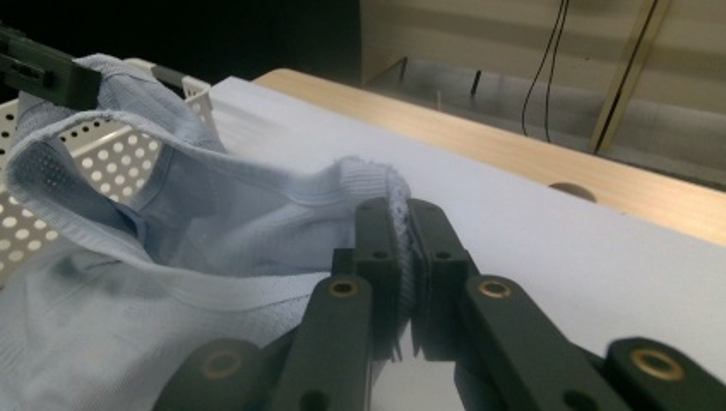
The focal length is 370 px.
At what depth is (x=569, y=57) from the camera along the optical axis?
1233 mm

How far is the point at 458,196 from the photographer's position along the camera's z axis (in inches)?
14.34

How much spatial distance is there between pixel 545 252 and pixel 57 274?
0.353 m

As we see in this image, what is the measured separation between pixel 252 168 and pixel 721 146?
1731 mm

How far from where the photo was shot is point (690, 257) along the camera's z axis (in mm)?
287

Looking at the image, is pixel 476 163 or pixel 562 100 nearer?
pixel 476 163

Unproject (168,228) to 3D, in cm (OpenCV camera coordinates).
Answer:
(-11.3, 1.4, 21.7)

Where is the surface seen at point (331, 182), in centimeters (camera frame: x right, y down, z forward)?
(-1.3, -1.0, 16.1)

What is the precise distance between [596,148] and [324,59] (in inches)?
40.94

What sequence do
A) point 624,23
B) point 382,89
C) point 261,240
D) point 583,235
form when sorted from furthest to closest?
1. point 382,89
2. point 624,23
3. point 583,235
4. point 261,240

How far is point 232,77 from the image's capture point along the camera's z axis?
627 millimetres

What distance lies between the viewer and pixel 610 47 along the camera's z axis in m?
1.151

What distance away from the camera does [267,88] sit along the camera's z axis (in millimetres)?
584

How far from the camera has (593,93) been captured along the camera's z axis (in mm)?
1263

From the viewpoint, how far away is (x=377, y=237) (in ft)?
0.287

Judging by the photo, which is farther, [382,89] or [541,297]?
[382,89]

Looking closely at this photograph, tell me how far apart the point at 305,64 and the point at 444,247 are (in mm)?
1228

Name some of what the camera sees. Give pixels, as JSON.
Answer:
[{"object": "cloth", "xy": [213, 232]}]
